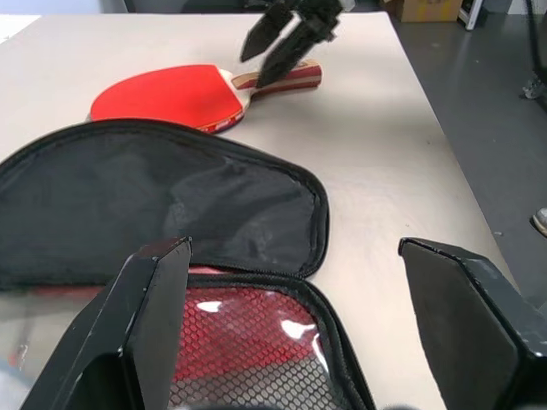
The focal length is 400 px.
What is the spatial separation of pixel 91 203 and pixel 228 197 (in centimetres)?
9.9

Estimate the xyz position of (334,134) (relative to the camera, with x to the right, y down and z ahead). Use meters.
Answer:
(0.058, -0.067, 0.377)

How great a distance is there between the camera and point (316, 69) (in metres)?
0.433

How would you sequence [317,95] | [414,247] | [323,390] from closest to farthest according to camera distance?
[414,247]
[323,390]
[317,95]

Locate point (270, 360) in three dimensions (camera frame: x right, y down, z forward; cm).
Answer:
(-0.1, 7.4, 18.4)

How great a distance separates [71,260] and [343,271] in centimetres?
17.1

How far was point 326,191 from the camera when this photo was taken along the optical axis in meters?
0.314

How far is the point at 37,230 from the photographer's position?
0.850ft

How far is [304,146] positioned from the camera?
0.361 meters

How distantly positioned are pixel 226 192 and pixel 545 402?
24.8 centimetres

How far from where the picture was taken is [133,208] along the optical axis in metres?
0.281

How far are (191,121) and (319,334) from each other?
0.251 metres

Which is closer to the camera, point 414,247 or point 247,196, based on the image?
point 414,247

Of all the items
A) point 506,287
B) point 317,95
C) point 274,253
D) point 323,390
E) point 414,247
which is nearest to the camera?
point 506,287

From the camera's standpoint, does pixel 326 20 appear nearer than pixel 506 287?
No

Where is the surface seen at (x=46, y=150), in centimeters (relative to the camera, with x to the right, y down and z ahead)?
(-18.6, -4.5, 31.8)

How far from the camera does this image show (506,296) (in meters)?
0.068

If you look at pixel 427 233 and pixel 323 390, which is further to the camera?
pixel 427 233

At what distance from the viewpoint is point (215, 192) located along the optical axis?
292 millimetres

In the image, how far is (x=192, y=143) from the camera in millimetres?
326

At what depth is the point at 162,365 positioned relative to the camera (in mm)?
71

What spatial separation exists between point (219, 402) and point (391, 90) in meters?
0.384

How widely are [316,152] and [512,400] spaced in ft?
0.992
